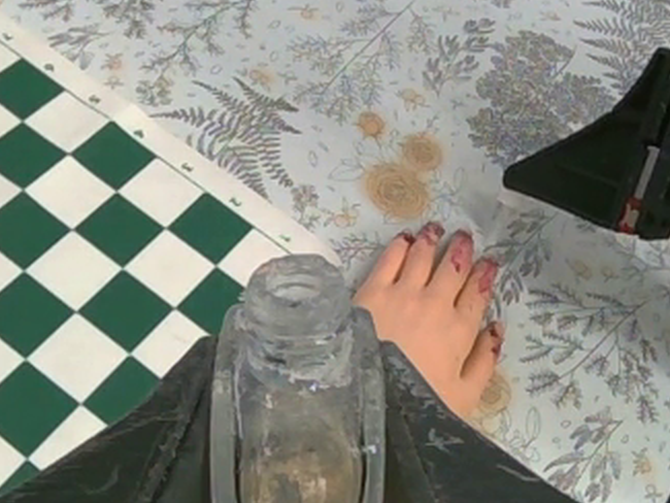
the spot at pixel [310, 27] camera depth: 638 mm
camera range to the spot at pixel [161, 320]: 476 mm
which farther the spot at pixel [337, 353] vs the spot at pixel [392, 242]: the spot at pixel [392, 242]
the spot at pixel [71, 468] depth estimate: 90 mm
direct distance the spot at pixel [392, 242]–the spot at pixel [71, 468]: 433 mm
